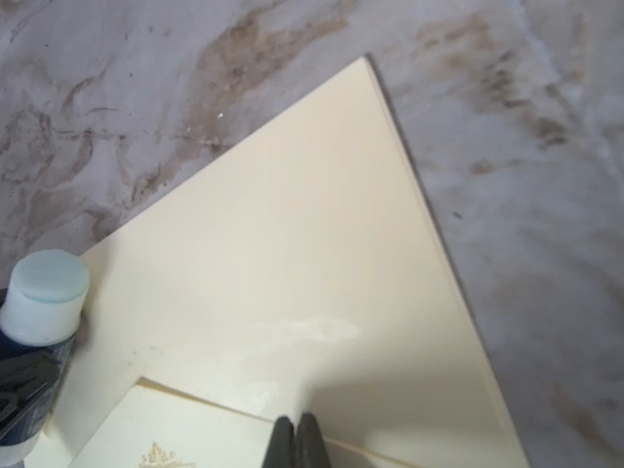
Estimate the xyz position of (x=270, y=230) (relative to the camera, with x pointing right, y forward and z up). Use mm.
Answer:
(-12, 103, 1)

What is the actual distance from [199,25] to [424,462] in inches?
4.89

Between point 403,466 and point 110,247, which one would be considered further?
point 110,247

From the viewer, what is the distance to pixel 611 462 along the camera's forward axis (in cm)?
7.0

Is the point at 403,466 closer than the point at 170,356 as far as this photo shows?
Yes

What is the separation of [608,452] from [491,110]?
0.199ft

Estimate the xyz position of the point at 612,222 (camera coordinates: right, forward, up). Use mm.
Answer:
(51, 68, 2)

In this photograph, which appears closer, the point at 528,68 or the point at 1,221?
the point at 528,68

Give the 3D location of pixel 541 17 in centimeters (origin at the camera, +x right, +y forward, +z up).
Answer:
(4.2, 7.1, 3.8)

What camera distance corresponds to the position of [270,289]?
0.103 m

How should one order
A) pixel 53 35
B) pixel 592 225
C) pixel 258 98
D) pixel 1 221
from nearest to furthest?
pixel 592 225 → pixel 258 98 → pixel 53 35 → pixel 1 221

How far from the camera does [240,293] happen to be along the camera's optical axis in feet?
0.357

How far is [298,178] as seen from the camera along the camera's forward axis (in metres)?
0.098

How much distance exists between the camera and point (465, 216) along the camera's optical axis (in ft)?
0.260

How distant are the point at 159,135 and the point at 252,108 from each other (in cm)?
4.0

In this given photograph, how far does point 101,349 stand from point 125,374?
0.016 metres

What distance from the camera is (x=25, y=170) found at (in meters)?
0.173

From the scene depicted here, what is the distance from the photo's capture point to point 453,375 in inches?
3.19

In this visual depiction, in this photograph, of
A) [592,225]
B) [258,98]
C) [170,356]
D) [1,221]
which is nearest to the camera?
[592,225]

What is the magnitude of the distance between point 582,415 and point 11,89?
24.3 centimetres

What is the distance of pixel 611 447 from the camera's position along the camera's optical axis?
0.070 m

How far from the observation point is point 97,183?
14.4cm

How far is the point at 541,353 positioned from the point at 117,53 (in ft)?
0.505
